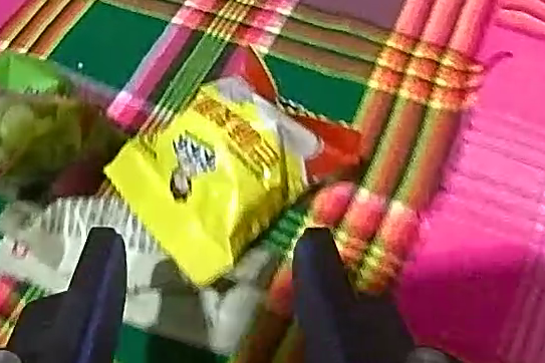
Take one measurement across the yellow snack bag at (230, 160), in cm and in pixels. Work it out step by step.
Real span ≈ 4.9 cm
Edge pixels: (150, 230), (293, 108)
Span in pixels = sqrt((293 - 150)^2 + (230 - 108)^2) = 188 px
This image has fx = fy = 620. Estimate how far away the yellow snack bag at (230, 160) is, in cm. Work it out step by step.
Distance from the camera = focal length * real span / span in pixels = 620 * 4.9 / 188 = 16.2 cm
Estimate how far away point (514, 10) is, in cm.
19.9
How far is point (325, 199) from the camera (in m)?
0.170
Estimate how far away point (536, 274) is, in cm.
14.3
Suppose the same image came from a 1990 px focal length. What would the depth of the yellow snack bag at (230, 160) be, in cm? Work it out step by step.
Distance from the camera = focal length * real span / span in pixels = 1990 * 4.9 / 188 = 51.9 cm
